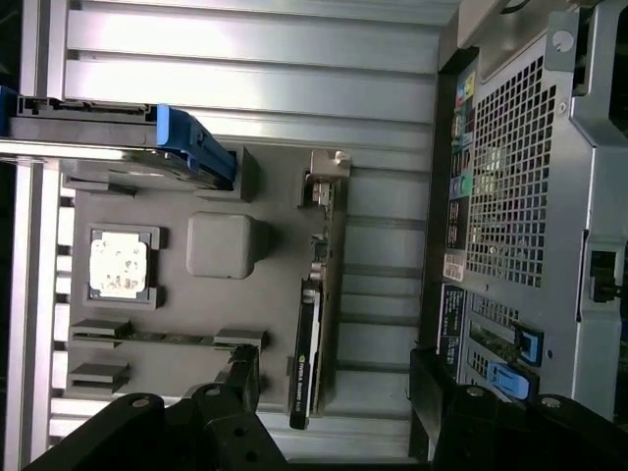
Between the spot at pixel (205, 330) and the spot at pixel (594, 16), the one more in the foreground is the spot at pixel (594, 16).
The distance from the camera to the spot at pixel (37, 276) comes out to 0.32 m.
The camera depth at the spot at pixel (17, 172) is 0.31 m.
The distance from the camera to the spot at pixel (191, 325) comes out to 0.31 m.
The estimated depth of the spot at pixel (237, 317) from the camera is 0.31 m.
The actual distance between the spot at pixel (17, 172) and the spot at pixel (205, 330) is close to 0.20 m.
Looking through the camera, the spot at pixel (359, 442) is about 0.32 m away.
